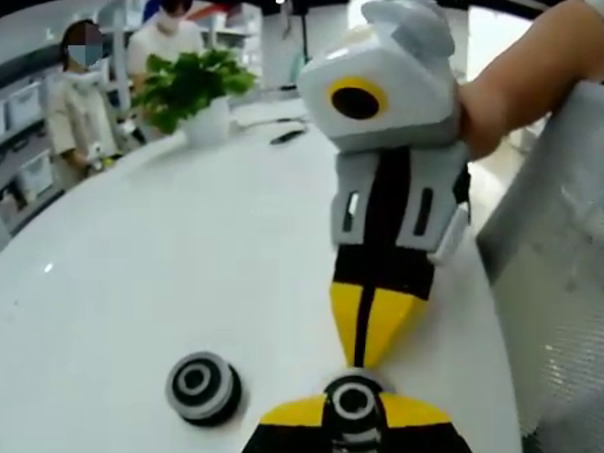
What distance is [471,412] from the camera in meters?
0.104

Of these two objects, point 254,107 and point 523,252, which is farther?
point 254,107

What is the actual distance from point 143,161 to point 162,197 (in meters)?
0.471

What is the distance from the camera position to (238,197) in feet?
1.241

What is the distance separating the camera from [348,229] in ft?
0.533

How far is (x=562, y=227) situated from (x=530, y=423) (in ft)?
0.487

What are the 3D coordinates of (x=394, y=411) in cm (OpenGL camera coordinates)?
(3.1, -6.6, -8.2)

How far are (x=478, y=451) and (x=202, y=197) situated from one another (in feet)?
1.386

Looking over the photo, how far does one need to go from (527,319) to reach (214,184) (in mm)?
449

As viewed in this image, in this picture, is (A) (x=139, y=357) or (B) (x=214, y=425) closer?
(B) (x=214, y=425)

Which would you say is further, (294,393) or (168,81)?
(168,81)

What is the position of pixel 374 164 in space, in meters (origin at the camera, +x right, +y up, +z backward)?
(0.042, 0.038, -0.162)

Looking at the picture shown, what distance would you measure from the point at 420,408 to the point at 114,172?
3.311 feet

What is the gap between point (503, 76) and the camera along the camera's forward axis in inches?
6.46

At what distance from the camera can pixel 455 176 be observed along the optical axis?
125mm

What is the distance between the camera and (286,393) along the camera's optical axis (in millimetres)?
136

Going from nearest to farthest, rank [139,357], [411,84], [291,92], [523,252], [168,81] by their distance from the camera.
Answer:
1. [411,84]
2. [139,357]
3. [523,252]
4. [168,81]
5. [291,92]

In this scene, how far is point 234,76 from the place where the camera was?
2.217 ft

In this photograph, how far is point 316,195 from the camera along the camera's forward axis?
1.147ft

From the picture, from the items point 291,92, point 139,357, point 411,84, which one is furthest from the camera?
point 291,92

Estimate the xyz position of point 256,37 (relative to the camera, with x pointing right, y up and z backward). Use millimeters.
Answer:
(-860, 3067, -3831)

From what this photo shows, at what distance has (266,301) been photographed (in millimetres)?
202
